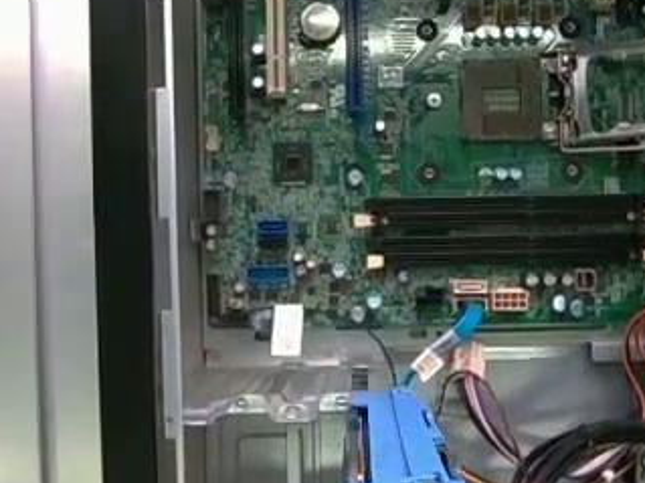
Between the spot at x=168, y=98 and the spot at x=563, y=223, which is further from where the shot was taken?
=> The more distant is the spot at x=563, y=223.
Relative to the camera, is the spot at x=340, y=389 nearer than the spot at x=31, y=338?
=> Yes
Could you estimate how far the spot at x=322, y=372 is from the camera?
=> Close to 37.8 centimetres.
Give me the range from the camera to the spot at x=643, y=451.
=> Somewhere near 36.6 centimetres.
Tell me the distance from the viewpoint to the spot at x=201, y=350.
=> Roughly 42.1 centimetres.
